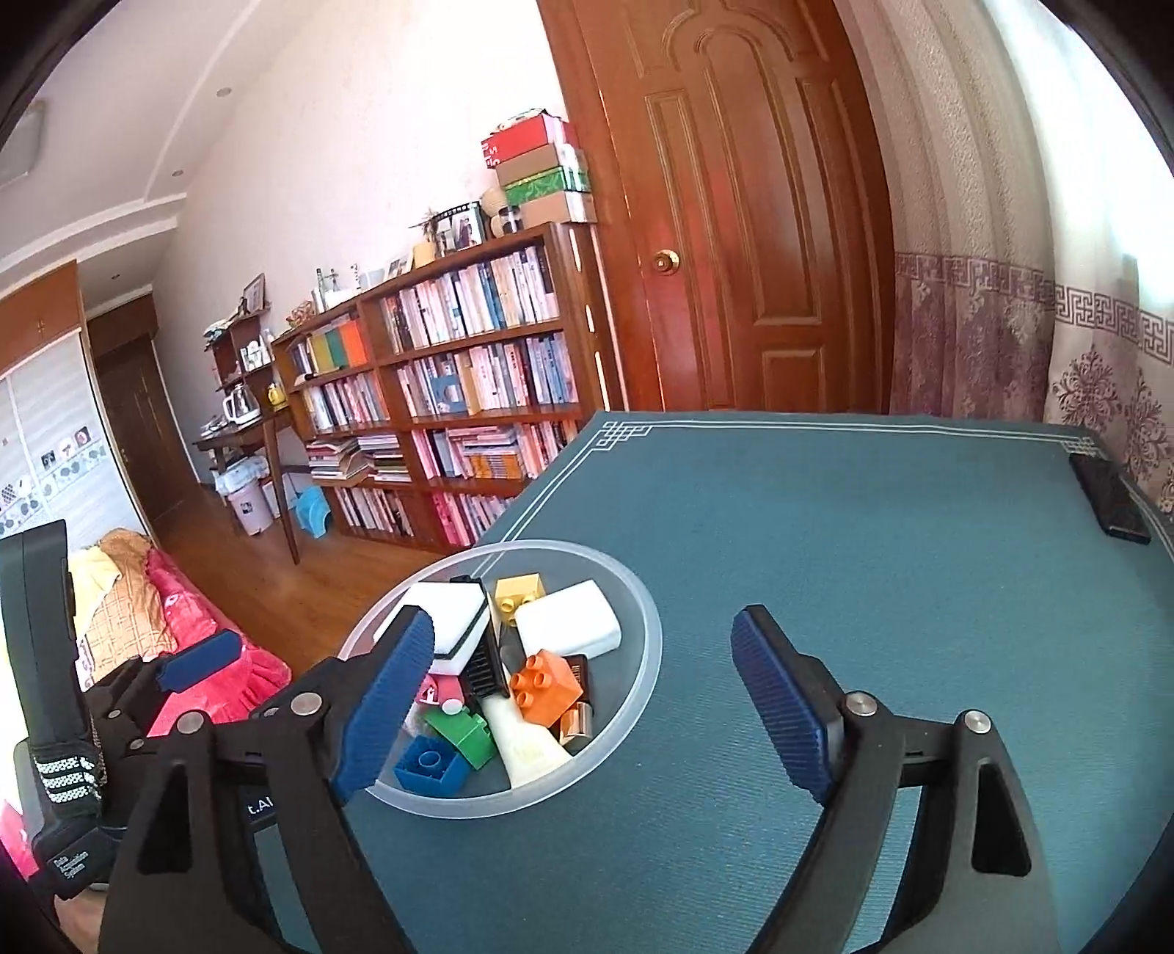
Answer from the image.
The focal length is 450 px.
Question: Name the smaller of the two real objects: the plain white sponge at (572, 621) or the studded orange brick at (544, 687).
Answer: studded orange brick

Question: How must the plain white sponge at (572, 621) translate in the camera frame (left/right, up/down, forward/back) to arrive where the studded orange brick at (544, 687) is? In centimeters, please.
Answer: left 1.5, then down 2.3, then back 5.1

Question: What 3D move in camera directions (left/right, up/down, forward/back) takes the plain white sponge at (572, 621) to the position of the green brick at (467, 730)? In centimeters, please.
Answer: left 5.6, then down 4.7, then back 6.2

